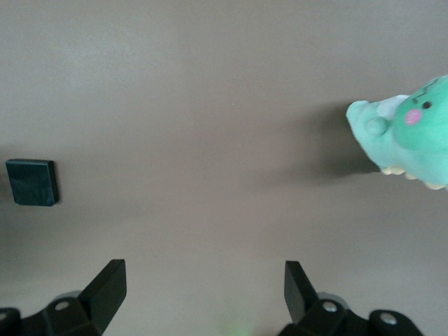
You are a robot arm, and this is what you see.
Horizontally, the green plush dinosaur seen at <400, 131> is offset from the gripper to the right.
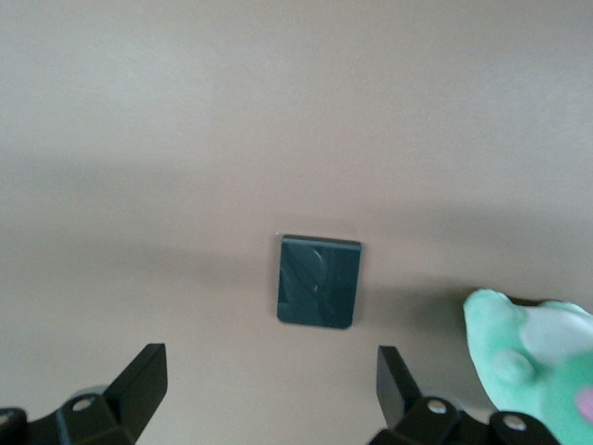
Horizontally, the green plush dinosaur seen at <532, 352> is offset from the gripper to the right.
